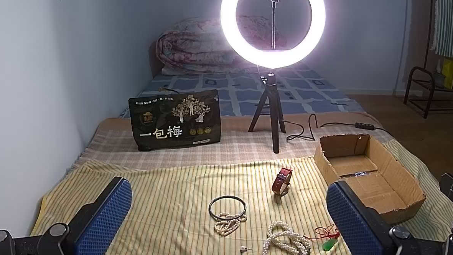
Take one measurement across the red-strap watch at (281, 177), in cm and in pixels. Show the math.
Real size ≈ 5.6 cm
Edge pixels: (277, 194), (285, 167)
Apparent size = √((285 - 277)² + (194 - 167)²) = 28 px
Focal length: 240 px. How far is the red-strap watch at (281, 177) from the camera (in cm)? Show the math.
Depth = focal length · real size / apparent size = 240 · 5.6 / 28 = 48.0 cm
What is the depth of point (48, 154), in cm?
43.2
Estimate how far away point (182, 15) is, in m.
1.605
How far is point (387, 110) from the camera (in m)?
1.644
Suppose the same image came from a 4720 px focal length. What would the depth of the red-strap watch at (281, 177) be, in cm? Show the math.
Depth = focal length · real size / apparent size = 4720 · 5.6 / 28 = 944.0 cm
